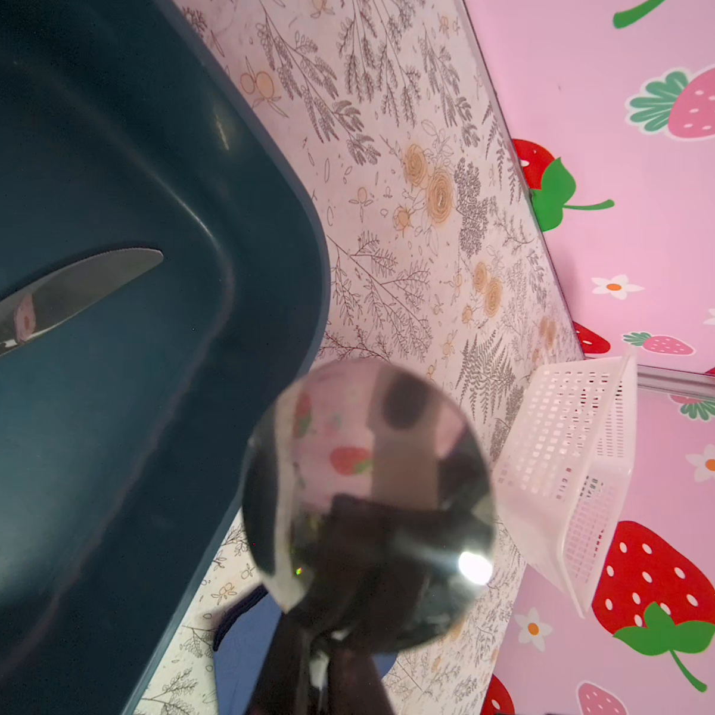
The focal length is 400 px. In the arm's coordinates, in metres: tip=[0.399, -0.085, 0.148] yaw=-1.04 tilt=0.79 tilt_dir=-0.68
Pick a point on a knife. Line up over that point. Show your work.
Knife: at (30, 322)
Spot straight below the gripper: (118, 444)
Error right in the picture ≈ -0.028 m
Error up in the picture ≈ 0.056 m
Picture right, in the arm's axes = (cos(yaw), sin(yaw)) = (cos(-1.04), sin(-1.04)) = (0.506, -0.862)
Picture up, in the arm's axes = (-sin(yaw), cos(yaw)) = (0.862, 0.506)
Move = error right × picture right + error up × picture up = -0.028 × (0.506, -0.862) + 0.056 × (0.862, 0.506) = (0.034, 0.052) m
New position = tip + move = (0.399, -0.085) + (0.034, 0.052) = (0.433, -0.033) m
Length of the move = √(0.034² + 0.052²) = 0.062 m
Lined up before moving (within 0.02 m)? 0.062 ≥ 0.02, so no
